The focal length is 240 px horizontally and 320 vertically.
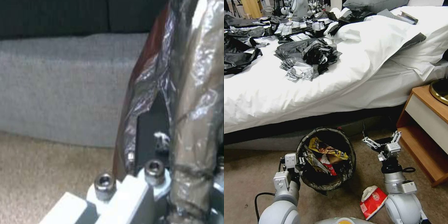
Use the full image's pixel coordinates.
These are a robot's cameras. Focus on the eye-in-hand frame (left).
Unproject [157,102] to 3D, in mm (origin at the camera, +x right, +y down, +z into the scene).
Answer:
(27, -4, 137)

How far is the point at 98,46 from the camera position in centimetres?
34.5

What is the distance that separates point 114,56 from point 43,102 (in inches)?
5.51

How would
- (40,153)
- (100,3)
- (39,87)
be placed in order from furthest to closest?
(40,153)
(39,87)
(100,3)

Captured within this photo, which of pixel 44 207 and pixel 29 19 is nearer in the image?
pixel 29 19

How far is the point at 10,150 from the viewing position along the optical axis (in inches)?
18.95

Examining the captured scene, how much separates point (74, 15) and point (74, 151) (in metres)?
0.215

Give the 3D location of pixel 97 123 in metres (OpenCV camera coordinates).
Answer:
(-0.024, 0.015, 0.426)

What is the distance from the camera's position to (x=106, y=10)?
32.9 centimetres

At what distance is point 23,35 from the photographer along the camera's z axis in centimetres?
34.3

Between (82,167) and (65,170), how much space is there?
0.100 feet

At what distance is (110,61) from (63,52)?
2.58 inches

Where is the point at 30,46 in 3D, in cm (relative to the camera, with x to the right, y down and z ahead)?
(-11.1, -6.8, 34.8)

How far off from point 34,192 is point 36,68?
0.176 m

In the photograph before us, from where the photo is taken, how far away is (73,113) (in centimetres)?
41.3

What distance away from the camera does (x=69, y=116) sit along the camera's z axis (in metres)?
0.422

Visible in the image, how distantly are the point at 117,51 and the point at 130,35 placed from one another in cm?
2.8

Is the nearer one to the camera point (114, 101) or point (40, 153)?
point (114, 101)

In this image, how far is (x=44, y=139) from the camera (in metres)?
0.483

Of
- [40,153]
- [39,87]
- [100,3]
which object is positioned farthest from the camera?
[40,153]

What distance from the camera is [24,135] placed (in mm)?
489

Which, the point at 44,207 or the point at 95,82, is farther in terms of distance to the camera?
the point at 44,207

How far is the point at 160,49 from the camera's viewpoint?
15.4 cm
